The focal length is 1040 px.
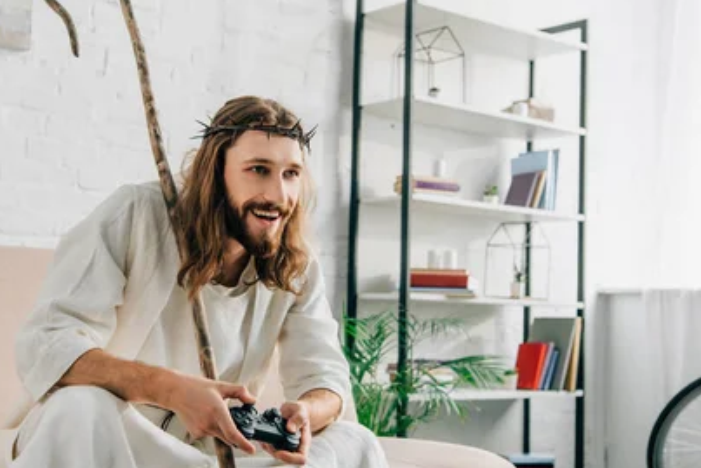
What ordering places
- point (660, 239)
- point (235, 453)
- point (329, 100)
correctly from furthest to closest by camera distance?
point (660, 239), point (329, 100), point (235, 453)

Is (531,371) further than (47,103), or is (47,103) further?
(531,371)

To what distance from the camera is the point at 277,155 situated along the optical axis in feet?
6.31

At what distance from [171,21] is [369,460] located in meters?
1.79

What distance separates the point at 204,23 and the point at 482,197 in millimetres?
1454

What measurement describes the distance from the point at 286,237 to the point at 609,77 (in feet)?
10.2

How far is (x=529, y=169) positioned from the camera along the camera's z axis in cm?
414

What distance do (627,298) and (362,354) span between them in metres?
1.68

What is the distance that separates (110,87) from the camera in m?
3.01

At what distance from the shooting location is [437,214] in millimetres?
4020

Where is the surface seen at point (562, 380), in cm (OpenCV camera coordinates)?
(81, 56, 401)

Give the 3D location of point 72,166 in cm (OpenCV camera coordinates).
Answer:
(-79, -19, 291)

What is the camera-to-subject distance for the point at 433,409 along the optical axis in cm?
373

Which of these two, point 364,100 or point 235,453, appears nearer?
point 235,453

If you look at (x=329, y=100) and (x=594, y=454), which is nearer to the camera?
(x=329, y=100)

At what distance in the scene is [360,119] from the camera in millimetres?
3726

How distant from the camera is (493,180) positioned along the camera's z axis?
4.26m

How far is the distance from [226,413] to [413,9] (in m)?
2.22

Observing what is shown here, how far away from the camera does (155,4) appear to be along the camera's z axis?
3.14 meters

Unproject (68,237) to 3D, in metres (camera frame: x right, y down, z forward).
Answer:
(-0.51, 0.01, 1.85)

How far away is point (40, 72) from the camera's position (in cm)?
284

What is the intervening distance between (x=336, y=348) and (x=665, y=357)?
2689 millimetres

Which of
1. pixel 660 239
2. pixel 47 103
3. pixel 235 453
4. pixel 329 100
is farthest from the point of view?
pixel 660 239
